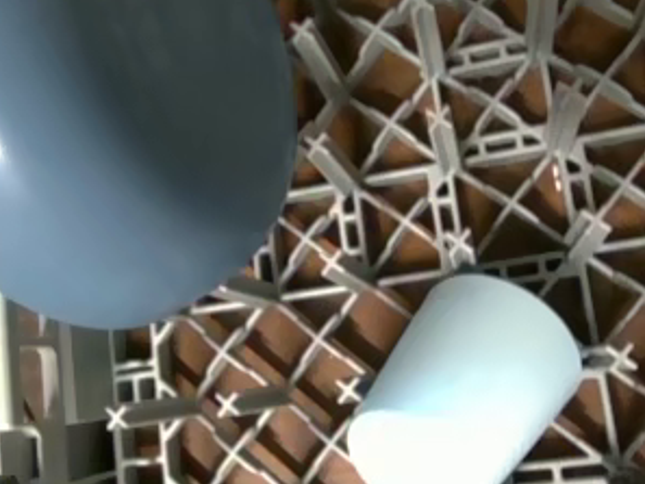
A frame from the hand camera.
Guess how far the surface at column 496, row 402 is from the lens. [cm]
26.5 centimeters
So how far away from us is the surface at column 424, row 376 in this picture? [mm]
270 millimeters
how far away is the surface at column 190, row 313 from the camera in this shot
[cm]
39.7 centimeters
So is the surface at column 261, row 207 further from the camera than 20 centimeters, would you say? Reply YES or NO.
YES
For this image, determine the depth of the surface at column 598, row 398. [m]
0.340 meters
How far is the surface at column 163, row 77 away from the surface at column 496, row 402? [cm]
16.7 centimeters
